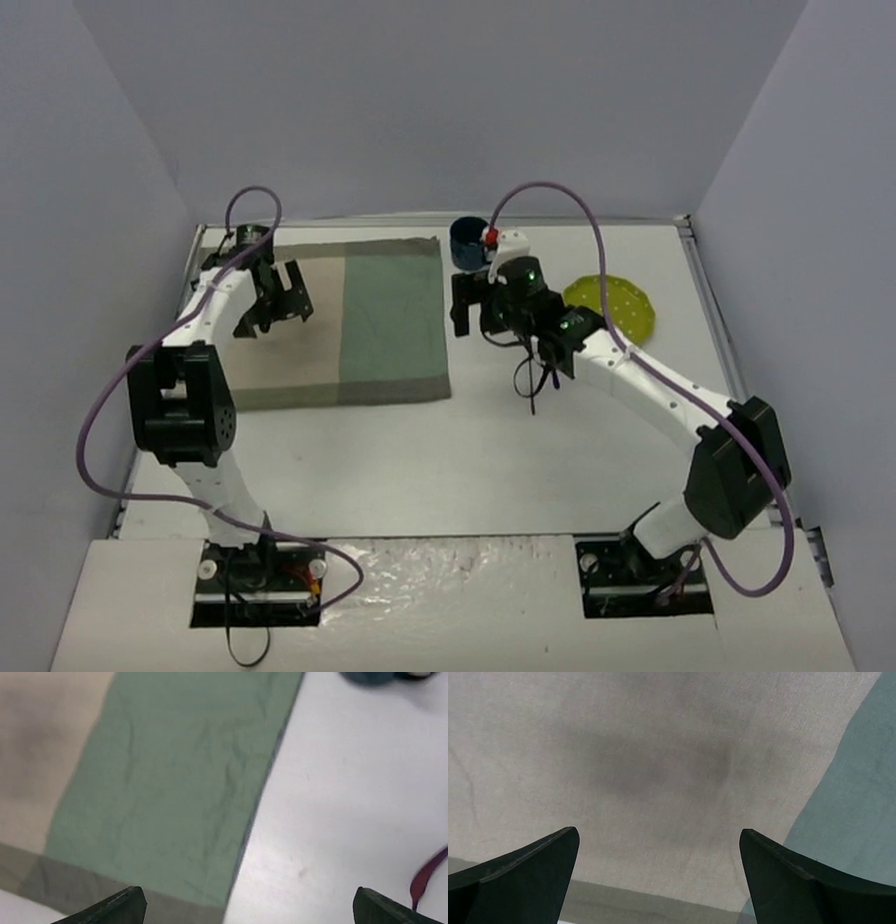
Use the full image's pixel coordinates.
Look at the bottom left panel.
Distance from the claw tips to the slim purple utensil at (429,875) is estimated at 22.6 centimetres.
